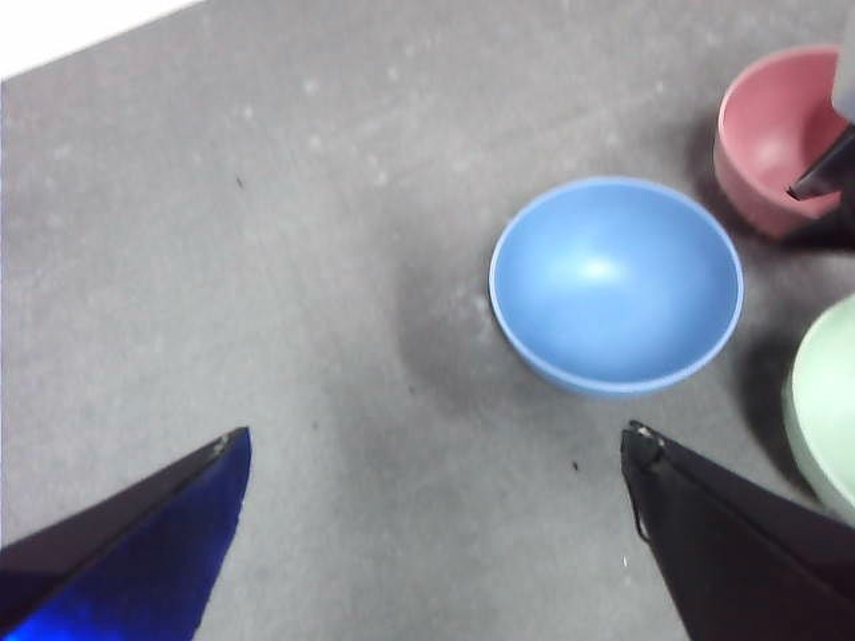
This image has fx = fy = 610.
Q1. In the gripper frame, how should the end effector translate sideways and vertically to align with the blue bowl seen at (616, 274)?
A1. Aligning the claw with the blue bowl seen at (616, 274) in the gripper's frame takes 130 millimeters to the right and 51 millimeters down.

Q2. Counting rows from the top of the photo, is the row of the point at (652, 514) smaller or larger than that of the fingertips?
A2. The row number is larger for the point at (652, 514).

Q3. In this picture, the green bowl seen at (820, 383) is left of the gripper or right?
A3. Horizontally, the green bowl seen at (820, 383) is offset from the gripper to the right.

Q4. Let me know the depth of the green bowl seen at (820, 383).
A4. As far as I can tell, the green bowl seen at (820, 383) is 384 millimeters from the camera.

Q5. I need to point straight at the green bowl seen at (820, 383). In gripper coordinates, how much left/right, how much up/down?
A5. The alignment correction needed for the green bowl seen at (820, 383) in the tool frame is 241 millimeters to the right and 100 millimeters down.

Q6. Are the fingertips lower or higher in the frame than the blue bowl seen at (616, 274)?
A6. The fingertips are lower in the frame.

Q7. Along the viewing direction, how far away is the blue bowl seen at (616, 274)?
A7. The blue bowl seen at (616, 274) appears at a camera distance of 442 millimeters.

